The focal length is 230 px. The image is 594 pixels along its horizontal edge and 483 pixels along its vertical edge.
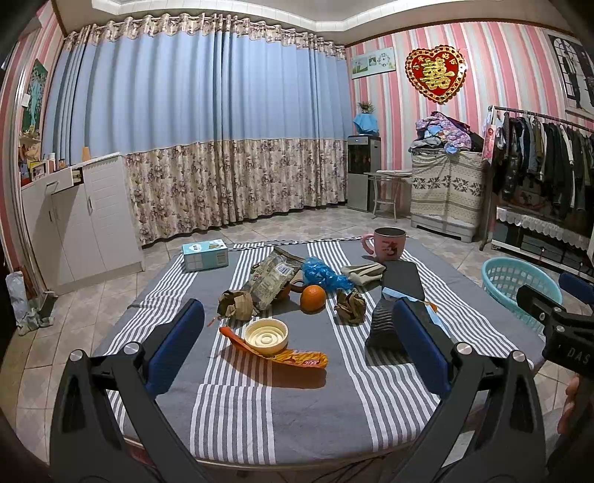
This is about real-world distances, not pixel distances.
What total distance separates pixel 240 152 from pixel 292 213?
3.438 ft

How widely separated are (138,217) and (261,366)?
2.198 meters

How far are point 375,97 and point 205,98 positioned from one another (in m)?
2.216

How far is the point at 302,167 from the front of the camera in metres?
2.839

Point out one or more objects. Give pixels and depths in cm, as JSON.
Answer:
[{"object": "orange wrapper", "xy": [293, 359], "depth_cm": 25.6}, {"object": "cream lid", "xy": [266, 335], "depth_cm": 30.5}, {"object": "table", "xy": [238, 412], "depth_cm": 18.1}]

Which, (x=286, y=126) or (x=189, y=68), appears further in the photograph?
(x=286, y=126)

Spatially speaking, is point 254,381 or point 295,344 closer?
point 254,381

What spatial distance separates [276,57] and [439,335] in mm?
3107

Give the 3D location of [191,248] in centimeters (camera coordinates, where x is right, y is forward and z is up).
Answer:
(-25.5, 51.5, -2.8)

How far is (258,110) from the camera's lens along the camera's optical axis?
2315mm

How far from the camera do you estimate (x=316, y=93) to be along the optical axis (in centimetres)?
261.4

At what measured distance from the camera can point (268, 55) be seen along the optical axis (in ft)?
7.005

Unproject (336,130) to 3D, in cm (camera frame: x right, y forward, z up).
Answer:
(55.5, 295.3, 148.1)

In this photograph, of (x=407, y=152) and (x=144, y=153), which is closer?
(x=144, y=153)

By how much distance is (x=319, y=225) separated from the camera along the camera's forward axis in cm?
244.2

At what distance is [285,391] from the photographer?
211 mm

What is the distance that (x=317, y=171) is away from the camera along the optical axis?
2960 millimetres

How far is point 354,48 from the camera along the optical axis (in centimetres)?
255.5
